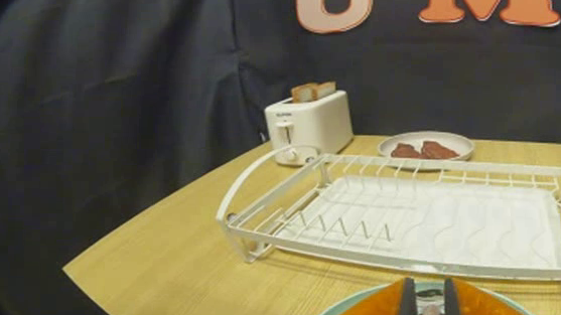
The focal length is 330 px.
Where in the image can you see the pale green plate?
(333,311)

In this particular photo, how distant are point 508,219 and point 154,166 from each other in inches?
41.53

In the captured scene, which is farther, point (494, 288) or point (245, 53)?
point (245, 53)

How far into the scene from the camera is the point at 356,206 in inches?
19.73

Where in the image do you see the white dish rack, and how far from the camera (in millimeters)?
(421, 222), 414 millimeters

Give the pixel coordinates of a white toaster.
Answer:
[308,123]

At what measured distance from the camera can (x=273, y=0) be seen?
0.997 metres

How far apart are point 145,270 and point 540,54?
3.115 ft

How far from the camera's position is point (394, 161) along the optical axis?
0.519m

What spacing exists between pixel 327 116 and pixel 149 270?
499 mm

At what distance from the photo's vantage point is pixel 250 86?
45.79 inches

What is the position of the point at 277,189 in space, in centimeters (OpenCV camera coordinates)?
(-0.6, 5.3, 48.1)

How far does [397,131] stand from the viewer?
89.0 cm

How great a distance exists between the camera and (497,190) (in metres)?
0.444

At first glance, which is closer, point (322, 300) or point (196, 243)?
point (322, 300)

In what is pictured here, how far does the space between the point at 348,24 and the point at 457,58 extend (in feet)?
1.104

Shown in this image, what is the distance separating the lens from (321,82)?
0.997 metres

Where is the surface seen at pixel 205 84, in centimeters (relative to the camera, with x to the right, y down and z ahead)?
(-28.4, -29.0, 114.5)

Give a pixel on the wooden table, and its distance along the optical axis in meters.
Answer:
[189, 278], 0.412 meters

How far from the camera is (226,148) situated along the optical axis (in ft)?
4.088
